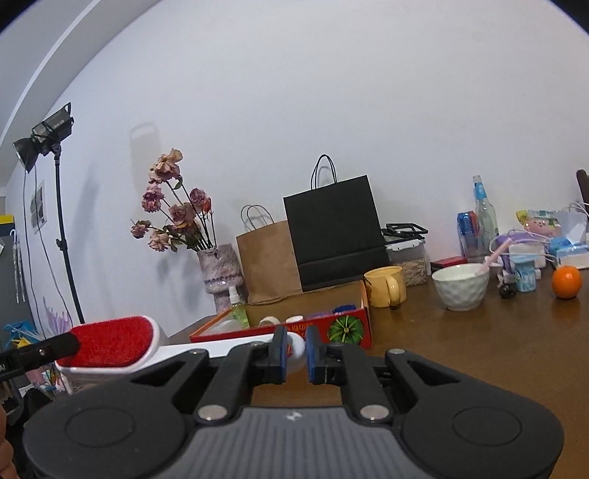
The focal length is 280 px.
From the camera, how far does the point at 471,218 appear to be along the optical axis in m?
0.695

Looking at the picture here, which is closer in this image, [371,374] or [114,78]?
[371,374]

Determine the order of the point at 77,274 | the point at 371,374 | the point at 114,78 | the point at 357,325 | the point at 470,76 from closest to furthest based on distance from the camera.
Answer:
the point at 371,374
the point at 357,325
the point at 470,76
the point at 114,78
the point at 77,274

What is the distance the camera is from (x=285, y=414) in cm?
5.2

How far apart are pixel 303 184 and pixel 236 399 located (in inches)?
33.89

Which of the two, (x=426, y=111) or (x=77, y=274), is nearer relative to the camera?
(x=426, y=111)

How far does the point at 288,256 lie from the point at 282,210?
166 millimetres

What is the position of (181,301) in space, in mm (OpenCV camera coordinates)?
(-477, 251, 1075)

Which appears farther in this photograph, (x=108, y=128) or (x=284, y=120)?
(x=108, y=128)

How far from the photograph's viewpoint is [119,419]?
1.65 inches

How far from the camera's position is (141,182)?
1.100 metres

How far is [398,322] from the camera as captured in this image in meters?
0.488

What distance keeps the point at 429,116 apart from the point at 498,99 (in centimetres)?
29.3

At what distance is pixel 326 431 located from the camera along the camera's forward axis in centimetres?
4.6

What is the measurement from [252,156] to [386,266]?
1.901 ft

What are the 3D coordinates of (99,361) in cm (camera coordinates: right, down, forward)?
(-13.8, 8.2, 14.4)

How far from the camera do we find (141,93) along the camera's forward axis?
1.085m

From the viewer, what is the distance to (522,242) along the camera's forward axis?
1.482 ft

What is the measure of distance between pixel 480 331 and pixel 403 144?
629mm

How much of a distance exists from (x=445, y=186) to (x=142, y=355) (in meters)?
0.867

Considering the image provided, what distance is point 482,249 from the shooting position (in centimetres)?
63.5

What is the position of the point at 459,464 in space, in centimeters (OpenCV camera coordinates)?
(3.0, 4.0, 3.0)

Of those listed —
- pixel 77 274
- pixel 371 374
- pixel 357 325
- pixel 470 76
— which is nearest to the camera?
pixel 371 374
